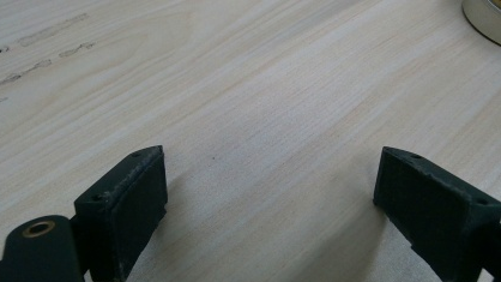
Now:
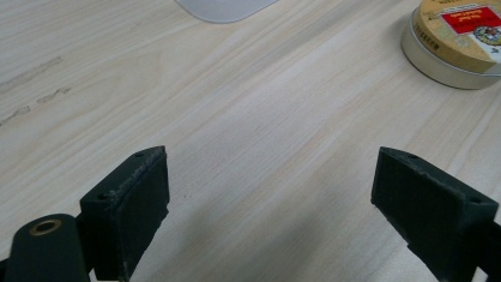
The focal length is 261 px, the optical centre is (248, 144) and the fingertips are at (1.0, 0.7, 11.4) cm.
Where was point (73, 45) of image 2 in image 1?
[100, 2]
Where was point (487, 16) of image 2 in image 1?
out of view
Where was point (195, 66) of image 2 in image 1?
[229, 26]
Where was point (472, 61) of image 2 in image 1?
out of view
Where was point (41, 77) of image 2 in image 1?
[65, 32]
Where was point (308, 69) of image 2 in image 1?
[355, 32]
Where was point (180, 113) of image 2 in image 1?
[209, 72]
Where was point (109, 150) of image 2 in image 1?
[131, 106]
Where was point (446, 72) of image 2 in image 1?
out of view
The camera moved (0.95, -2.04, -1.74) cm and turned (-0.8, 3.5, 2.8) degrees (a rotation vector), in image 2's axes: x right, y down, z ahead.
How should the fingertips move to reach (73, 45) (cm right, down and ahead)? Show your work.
Same point in image 1: (100, 2)
Lens distortion: small
Without the rotation = (100, 2) rotated by (0.8, -3.5, -2.8) degrees = (70, 0)
Shift in y = 0 − 45 = -45 px
Pixels from centre = 0 − 144 = -144 px
Depth = (focal length × move down − pixels from centre × move ahead) ÷ shift = (261 × (-2.04) − (-144) × (-1.74)) ÷ (-45) = (-532.44 − 250.56) ÷ (-45) = -783 ÷ (-45) = 17.4 cm
Right of the camera ≈ -11.8 cm
Down from the camera ≈ -6.7 cm
Offset = (right, down, depth) − fingertips = (-11.8, -6.7, 17.4) − (1.0, 0.7, 11.4) = (-12.8, -7.4, 6.0) cm
Between the fingers? no
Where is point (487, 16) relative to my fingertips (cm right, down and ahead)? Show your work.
Same point in image 1: out of view, so can't triangulate
Estimated depth ≈ 16.3 cm
Right of the camera = (x − centre x) × depth ÷ focal length = (487 − 248) × 16.3 ÷ 261 = 14.9 cm
Down from the camera = (y − centre y) × depth ÷ focal length = (16 − 144) × 16.3 ÷ 261 = -8.0 cm
Offset = (right, down, depth) − fingertips = (14.9, -8.0, 16.3) − (1.0, 0.7, 11.4) = (13.9, -8.7, 4.9) cm
Between the fingers? no
